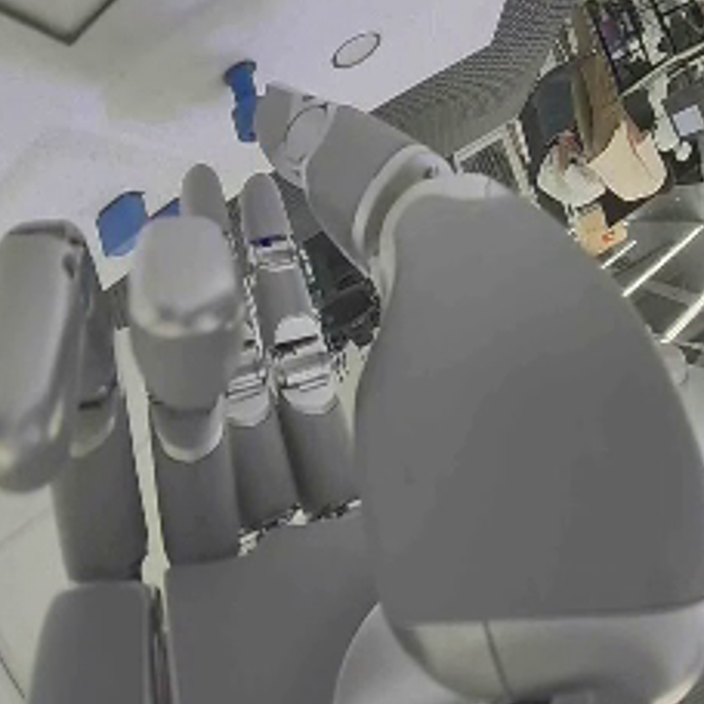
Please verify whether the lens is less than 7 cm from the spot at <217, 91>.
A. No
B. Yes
A

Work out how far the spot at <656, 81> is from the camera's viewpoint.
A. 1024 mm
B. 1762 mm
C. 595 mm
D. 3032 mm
B

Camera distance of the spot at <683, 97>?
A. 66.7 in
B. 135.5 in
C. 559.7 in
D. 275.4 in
A

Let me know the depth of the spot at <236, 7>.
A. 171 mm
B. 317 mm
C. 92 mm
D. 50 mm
C

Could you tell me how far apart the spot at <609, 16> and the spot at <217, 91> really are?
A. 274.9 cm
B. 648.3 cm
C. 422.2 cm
A

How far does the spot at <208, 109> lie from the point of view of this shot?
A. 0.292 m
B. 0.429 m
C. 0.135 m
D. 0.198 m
C

